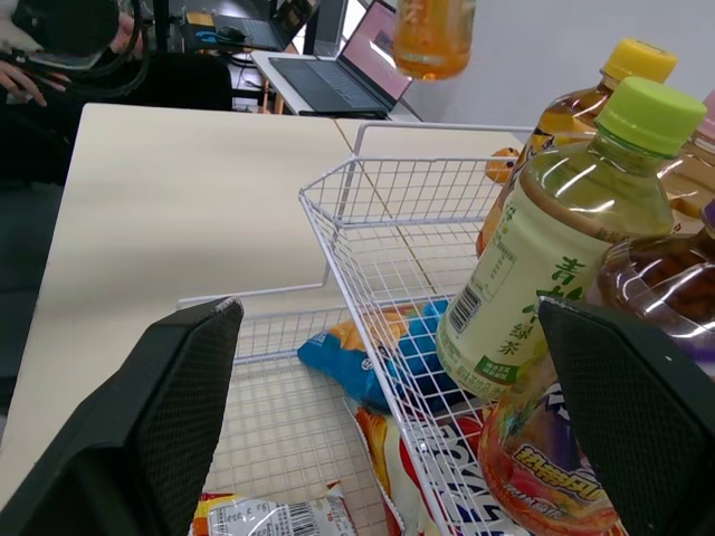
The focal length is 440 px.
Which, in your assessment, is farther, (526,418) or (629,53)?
(629,53)

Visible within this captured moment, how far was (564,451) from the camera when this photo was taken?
15.7 cm

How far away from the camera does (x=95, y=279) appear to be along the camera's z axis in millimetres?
422

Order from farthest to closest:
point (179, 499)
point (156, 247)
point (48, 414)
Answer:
1. point (156, 247)
2. point (48, 414)
3. point (179, 499)

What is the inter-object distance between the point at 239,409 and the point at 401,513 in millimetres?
152

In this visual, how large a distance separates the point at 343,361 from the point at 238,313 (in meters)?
0.23

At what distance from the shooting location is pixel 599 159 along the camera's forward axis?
6.72 inches

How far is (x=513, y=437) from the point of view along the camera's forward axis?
179mm

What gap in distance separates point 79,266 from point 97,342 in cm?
10.1

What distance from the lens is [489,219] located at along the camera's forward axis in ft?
1.02

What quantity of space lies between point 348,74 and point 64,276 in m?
1.09

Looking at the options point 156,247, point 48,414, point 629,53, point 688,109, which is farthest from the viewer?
point 156,247

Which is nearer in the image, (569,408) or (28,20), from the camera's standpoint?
(569,408)

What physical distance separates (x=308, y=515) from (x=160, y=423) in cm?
24.3

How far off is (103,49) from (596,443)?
369 millimetres

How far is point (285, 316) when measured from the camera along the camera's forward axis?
0.43m

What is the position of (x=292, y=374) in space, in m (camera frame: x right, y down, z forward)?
(-0.059, 0.093, 0.391)

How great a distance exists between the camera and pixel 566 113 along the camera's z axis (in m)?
0.26

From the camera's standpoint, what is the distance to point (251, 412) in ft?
1.17

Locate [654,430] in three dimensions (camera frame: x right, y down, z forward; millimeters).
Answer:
(45, 24, 65)

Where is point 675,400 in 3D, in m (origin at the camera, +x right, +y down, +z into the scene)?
(0.045, 0.018, 0.061)

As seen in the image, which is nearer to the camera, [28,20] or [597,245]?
[597,245]

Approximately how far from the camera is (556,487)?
0.17m
